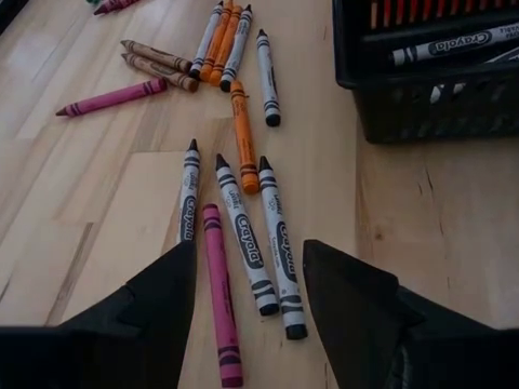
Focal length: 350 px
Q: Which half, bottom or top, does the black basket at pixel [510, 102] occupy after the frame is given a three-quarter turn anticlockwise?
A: Bottom
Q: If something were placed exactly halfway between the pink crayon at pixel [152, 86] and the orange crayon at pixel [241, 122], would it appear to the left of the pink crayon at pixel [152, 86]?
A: No
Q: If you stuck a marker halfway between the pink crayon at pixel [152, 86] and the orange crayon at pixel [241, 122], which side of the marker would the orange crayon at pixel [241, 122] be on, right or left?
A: Right
